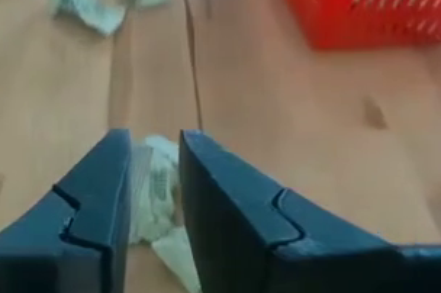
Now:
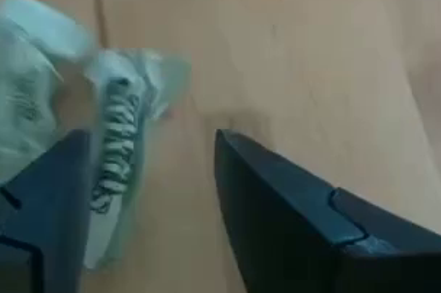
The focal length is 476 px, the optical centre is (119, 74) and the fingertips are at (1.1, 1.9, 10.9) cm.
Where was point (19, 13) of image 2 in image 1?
[156, 142]
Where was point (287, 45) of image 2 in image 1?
[332, 178]
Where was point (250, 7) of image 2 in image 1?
[304, 154]
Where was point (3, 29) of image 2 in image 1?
[147, 147]
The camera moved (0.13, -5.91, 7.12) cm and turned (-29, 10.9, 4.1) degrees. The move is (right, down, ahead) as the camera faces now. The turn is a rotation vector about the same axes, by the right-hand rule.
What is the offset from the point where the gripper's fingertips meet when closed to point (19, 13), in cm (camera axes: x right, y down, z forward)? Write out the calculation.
In image 1: (156, 142)
Lens distortion: small
Without the rotation = (156, 142) rotated by (29, -10.9, -4.1) degrees = (59, -108)
Disparity in y = -108 - 13 = -121 px
Pixels from centre = -108 - 74 = -182 px
Depth = (focal length * move down - pixels from centre * move ahead) / disparity = (476 * (-5.91) - (-182) * 7.12) / (-121) = (-2813.16 - (-1295.84)) / (-121) = -1517.32 / (-121) = 12.5 cm
Right of the camera = (x - centre x) * depth / focal length = (19 - 119) * 12.5 / 476 = -2.6 cm
Down from the camera = (y - centre y) * depth / focal length = (13 - 74) * 12.5 / 476 = -1.6 cm
Offset = (right, down, depth) - fingertips = (-2.6, -1.6, 12.5) - (1.1, 1.9, 10.9) = (-3.7, -3.5, 1.6) cm
If I closed now, would that point be between the fingertips? no
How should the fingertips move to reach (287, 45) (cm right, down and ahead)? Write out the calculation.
In image 1: (332, 178)
Lens distortion: small
Without the rotation = (332, 178) rotated by (29, -10.9, -4.1) degrees = (231, -80)
Disparity in y = -80 - 45 = -125 px
Pixels from centre = -80 - 74 = -154 px
Depth = (focal length * move down - pixels from centre * move ahead) / disparity = (476 * (-5.91) - (-154) * 7.12) / (-125) = (-2813.16 - (-1096.48)) / (-125) = -1716.68 / (-125) = 13.7 cm
Right of the camera = (x - centre x) * depth / focal length = (287 - 119) * 13.7 / 476 = 4.8 cm
Down from the camera = (y - centre y) * depth / focal length = (45 - 74) * 13.7 / 476 = -0.8 cm
Offset = (right, down, depth) - fingertips = (4.8, -0.8, 13.7) - (1.1, 1.9, 10.9) = (3.7, -2.7, 2.8) cm
If I closed now, would that point be between the fingertips? no
